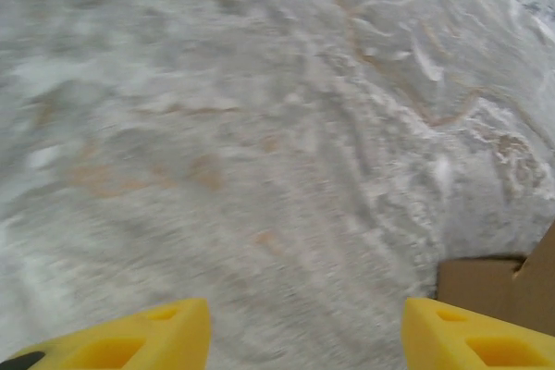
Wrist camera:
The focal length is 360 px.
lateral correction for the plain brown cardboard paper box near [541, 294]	right: 4 inches
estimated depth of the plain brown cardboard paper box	6 inches
